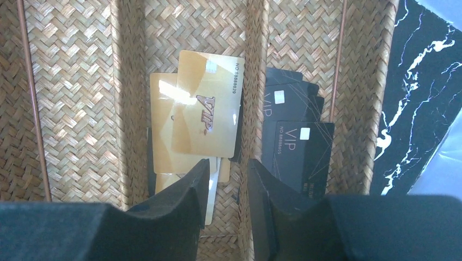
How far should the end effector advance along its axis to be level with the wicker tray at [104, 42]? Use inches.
Around 3.6 in forward.

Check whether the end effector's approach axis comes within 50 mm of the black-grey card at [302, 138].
No.

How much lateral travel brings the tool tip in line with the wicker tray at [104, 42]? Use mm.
I'd say 95 mm left.

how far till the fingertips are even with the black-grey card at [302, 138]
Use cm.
Looks like 5.0 cm.

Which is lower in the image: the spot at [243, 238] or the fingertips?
In the image, the spot at [243, 238] appears lower than the fingertips.

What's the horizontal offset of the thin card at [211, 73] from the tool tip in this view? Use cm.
Roughly 1.4 cm left.

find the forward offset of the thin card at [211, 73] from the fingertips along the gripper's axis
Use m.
Roughly 0.082 m.

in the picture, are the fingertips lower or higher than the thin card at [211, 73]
The fingertips are lower in the picture.

